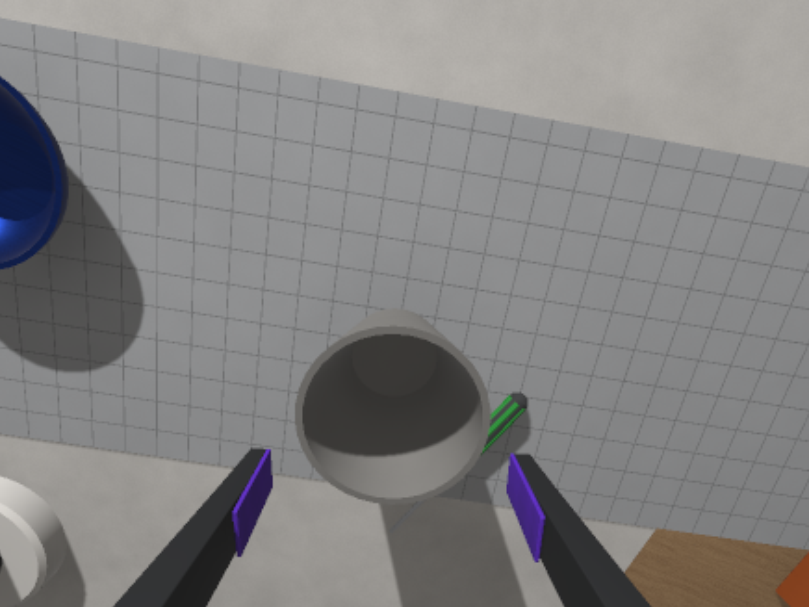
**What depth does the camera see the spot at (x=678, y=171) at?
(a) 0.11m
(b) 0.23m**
b

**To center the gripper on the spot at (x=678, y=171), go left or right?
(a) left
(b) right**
b

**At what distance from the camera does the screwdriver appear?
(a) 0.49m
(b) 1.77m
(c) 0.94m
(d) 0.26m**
d

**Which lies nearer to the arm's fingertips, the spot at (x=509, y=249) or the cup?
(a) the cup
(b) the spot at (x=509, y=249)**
a

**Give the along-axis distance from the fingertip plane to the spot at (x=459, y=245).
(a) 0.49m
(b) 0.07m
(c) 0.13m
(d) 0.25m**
c

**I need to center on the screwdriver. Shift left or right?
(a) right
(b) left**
a

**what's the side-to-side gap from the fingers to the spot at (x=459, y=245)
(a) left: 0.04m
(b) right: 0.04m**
b

